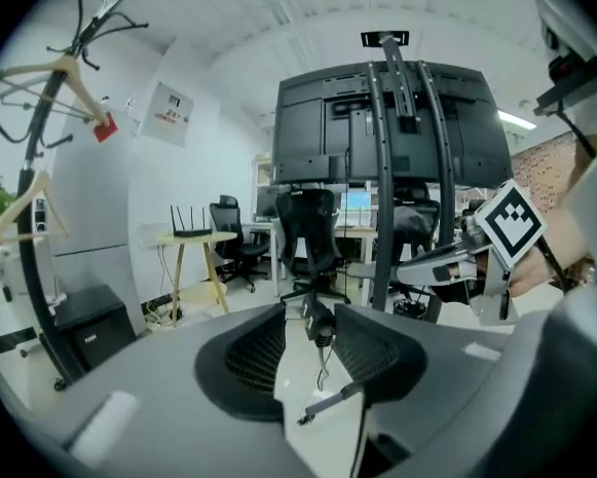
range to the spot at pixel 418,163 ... 0.44 m.
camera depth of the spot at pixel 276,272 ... 1.60 m.
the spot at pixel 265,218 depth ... 2.49 m.
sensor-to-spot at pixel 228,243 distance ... 1.79 m.
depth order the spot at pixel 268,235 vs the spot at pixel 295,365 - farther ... The spot at pixel 268,235.
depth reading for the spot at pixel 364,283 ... 1.28 m.
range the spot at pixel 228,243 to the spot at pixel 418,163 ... 1.88 m.
